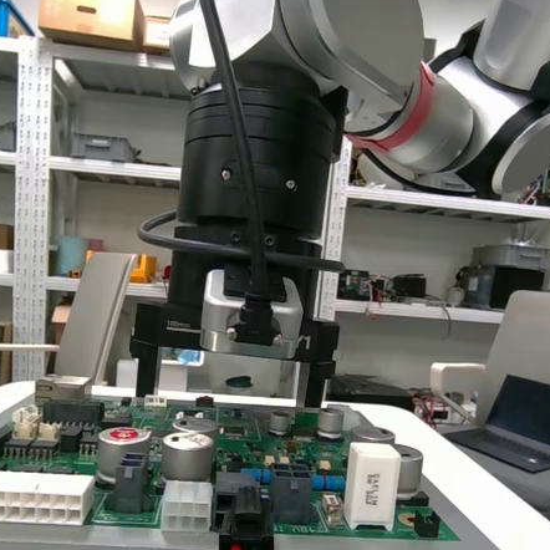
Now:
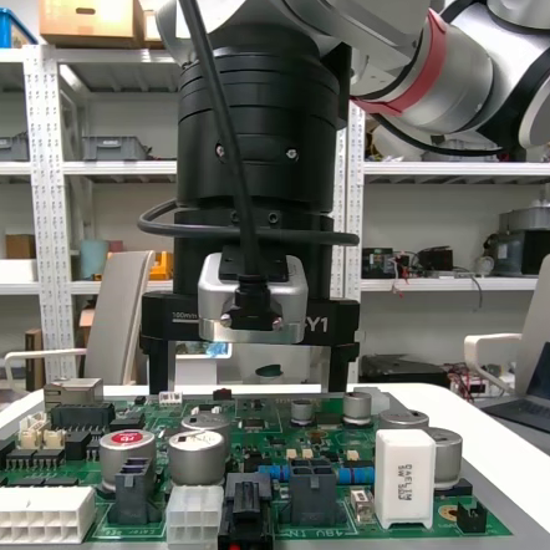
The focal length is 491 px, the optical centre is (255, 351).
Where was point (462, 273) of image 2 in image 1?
[433, 301]
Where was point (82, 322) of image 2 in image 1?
[55, 318]
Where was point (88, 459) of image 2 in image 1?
[81, 453]
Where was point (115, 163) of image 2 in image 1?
[102, 162]
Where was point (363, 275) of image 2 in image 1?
[339, 295]
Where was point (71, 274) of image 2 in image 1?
[48, 269]
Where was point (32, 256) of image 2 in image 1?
[10, 247]
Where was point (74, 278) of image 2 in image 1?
[50, 273]
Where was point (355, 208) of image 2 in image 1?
[336, 230]
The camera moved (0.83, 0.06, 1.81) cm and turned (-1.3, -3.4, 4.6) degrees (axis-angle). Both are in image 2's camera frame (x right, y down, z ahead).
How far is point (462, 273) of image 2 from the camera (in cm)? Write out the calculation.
In image 1: (433, 301)
Lens distortion: small
With the camera's turn undone = (433, 301) rotated by (1.3, 3.4, -4.6) degrees = (462, 273)
Disparity in x = 462 − 462 = 0 px, too small to triangulate
Depth by eye ≈ 274.5 cm
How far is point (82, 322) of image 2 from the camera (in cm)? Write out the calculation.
In image 1: (55, 318)
Lens distortion: small
With the camera's turn undone = (55, 318) rotated by (1.3, 3.4, -4.6) degrees = (86, 322)
Disparity in x = 86 − 82 = 4 px, too small to triangulate
Depth by eye ≈ 241.5 cm
